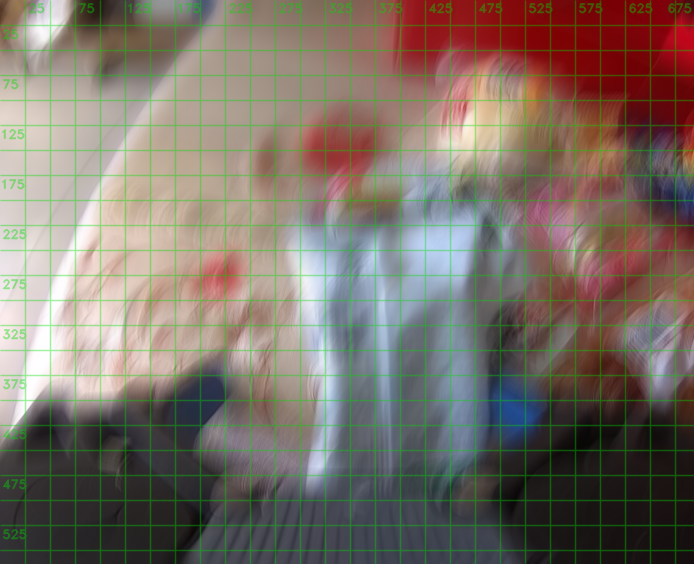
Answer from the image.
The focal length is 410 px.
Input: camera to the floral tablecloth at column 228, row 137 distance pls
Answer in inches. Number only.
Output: 8.1
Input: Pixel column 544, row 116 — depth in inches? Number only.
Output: 6.3
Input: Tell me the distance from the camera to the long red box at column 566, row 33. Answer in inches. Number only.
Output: 7.2
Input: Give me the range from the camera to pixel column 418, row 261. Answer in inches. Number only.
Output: 5.3
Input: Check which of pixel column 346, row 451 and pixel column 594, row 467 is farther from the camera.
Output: pixel column 346, row 451
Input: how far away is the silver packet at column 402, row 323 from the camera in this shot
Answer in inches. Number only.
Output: 5.0
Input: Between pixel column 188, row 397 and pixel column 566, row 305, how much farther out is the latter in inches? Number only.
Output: 1.8
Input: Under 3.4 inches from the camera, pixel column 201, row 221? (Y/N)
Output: N
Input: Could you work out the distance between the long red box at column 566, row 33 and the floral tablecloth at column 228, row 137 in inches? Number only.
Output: 8.2
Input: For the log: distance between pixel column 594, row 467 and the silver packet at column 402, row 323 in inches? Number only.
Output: 3.0
